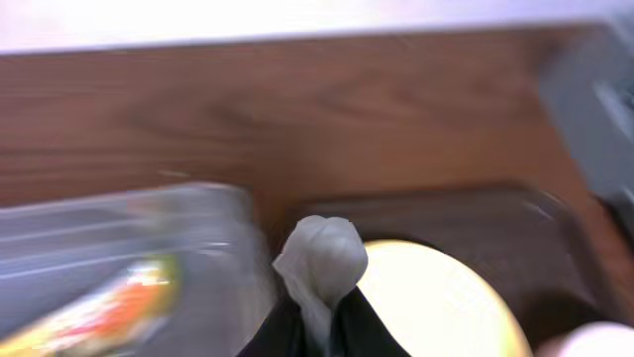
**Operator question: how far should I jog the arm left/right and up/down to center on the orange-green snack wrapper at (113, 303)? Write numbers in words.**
Six inches left; five inches down

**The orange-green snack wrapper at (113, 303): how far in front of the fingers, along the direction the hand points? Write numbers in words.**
Four inches

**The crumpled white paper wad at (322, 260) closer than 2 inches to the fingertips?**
Yes

